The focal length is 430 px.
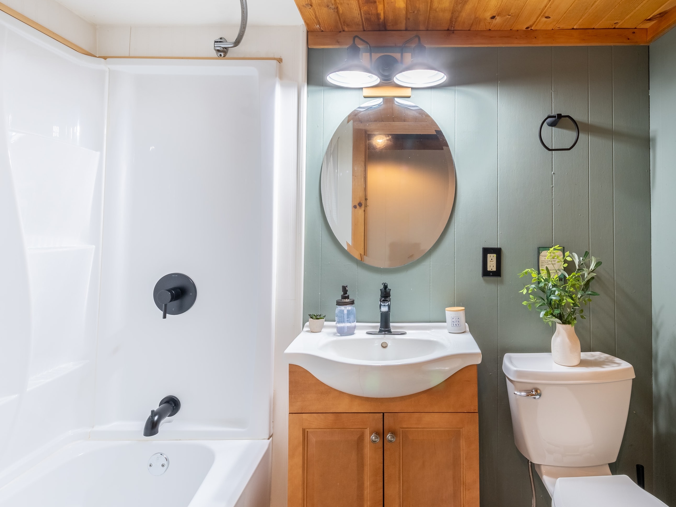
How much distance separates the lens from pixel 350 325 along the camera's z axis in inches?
69.7

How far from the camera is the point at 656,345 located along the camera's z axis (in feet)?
5.61

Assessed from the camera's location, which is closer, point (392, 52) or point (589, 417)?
point (589, 417)

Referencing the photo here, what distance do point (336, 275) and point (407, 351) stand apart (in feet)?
1.45

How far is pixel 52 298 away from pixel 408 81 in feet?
5.32

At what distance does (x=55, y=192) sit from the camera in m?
1.75

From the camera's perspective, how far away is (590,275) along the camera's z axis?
63.2 inches

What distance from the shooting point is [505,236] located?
1.80 metres

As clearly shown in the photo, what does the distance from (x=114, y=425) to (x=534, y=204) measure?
6.59 ft

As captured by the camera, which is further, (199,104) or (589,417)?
(199,104)

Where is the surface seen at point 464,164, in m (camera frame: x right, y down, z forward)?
(0.56, -0.39, 1.83)

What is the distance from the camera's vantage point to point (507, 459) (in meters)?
1.80

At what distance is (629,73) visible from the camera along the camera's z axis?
1725 millimetres

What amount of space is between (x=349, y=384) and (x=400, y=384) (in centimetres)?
17

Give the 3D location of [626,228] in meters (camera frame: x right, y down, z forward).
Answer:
(1.25, -0.11, 1.74)

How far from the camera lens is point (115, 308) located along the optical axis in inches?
77.7

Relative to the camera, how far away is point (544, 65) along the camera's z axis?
1.77 m

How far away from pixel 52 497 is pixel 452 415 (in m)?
1.42

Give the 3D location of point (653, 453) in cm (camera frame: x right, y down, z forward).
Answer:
(134, 85, 174)

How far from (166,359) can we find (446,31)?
185 centimetres
